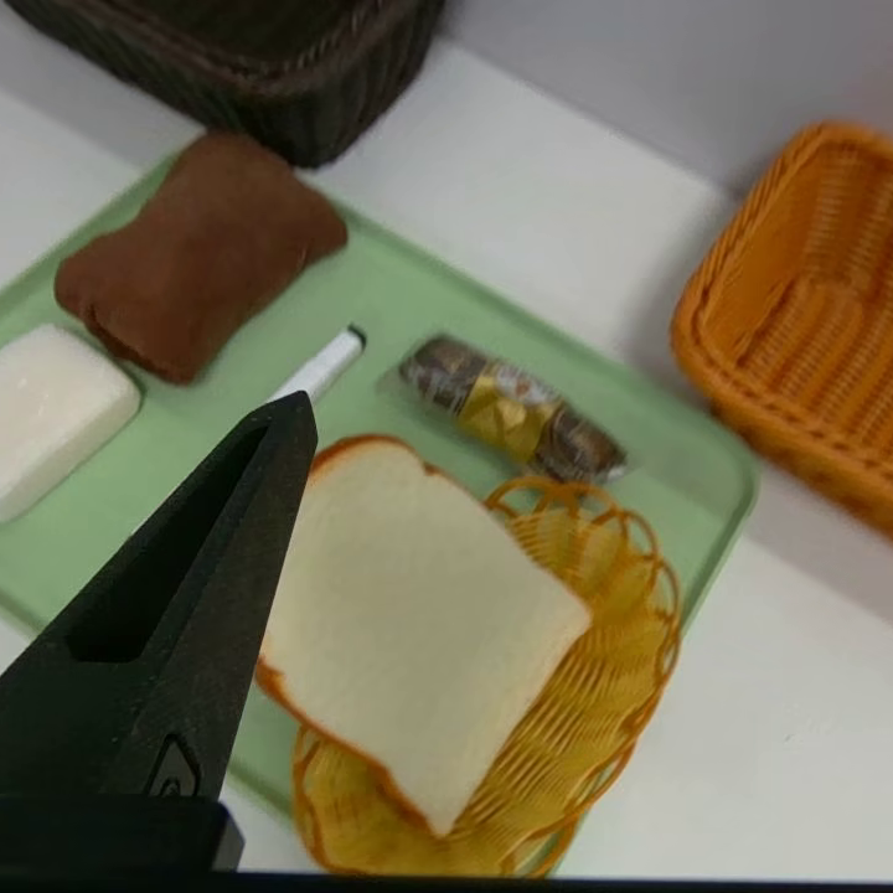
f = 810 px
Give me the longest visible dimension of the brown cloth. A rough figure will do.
5 in
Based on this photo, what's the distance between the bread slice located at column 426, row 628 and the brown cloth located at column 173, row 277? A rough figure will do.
8 in
